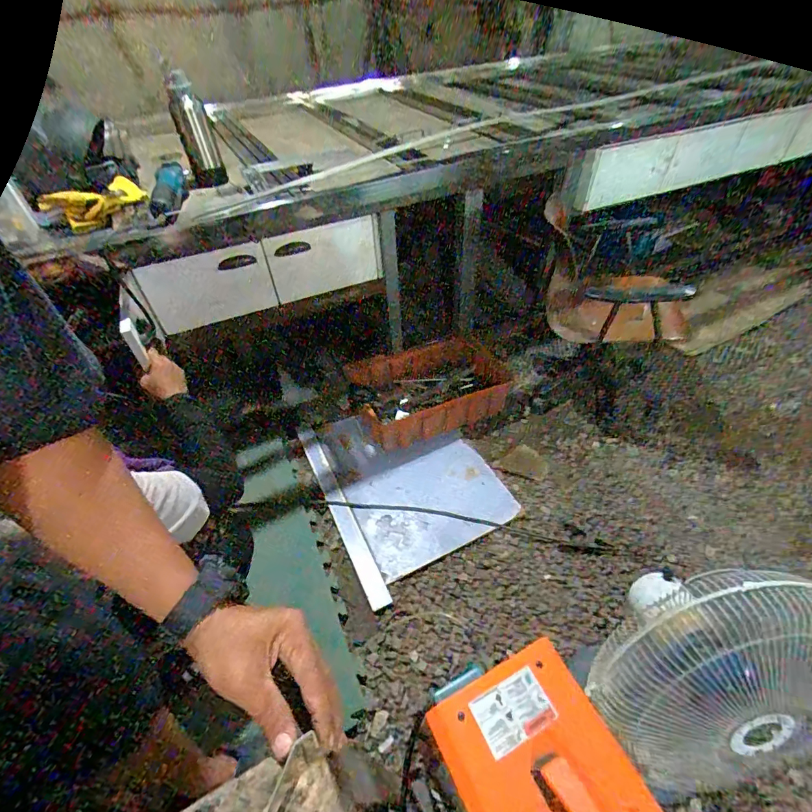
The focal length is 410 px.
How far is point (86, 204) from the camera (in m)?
1.014
